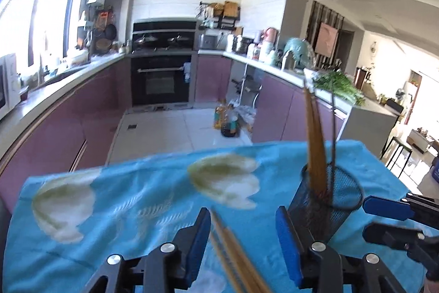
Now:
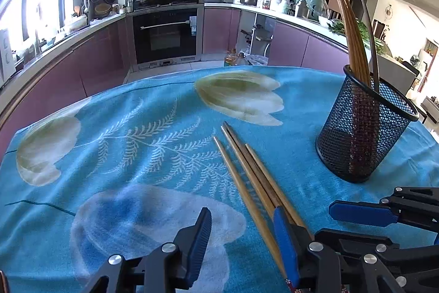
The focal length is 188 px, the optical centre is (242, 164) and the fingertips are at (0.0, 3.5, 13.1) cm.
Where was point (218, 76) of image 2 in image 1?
[205, 161]
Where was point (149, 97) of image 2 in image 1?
[152, 180]
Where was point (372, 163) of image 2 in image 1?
[326, 235]
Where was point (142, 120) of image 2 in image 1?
[147, 202]
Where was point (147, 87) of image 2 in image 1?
[149, 169]
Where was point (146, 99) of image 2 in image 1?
[149, 182]
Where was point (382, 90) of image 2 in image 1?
[337, 178]
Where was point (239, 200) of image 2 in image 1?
[221, 268]
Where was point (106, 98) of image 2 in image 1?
[115, 174]
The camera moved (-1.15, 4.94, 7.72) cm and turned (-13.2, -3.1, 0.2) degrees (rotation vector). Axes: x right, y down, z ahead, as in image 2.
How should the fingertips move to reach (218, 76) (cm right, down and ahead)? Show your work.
Match in image 1: (205, 161)
Lens distortion: too large to triangulate
Depth ≈ 26.5 cm
Right of the camera ≈ -3.8 cm
Down from the camera ≈ -13.5 cm
From the fingertips = (right, down, depth) - fingertips = (-3.8, -13.5, 26.5) - (0.0, 3.5, 13.1) = (-3.8, -17.0, 13.4) cm
Between the fingers? no
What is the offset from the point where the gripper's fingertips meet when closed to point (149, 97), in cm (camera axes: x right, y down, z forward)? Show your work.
Match in image 1: (152, 180)
Lens distortion: too large to triangulate
Depth ≈ 21.8 cm
Right of the camera ≈ -12.4 cm
Down from the camera ≈ -8.9 cm
From the fingertips = (right, down, depth) - fingertips = (-12.4, -8.9, 21.8) - (0.0, 3.5, 13.1) = (-12.4, -12.4, 8.7) cm
Between the fingers? no
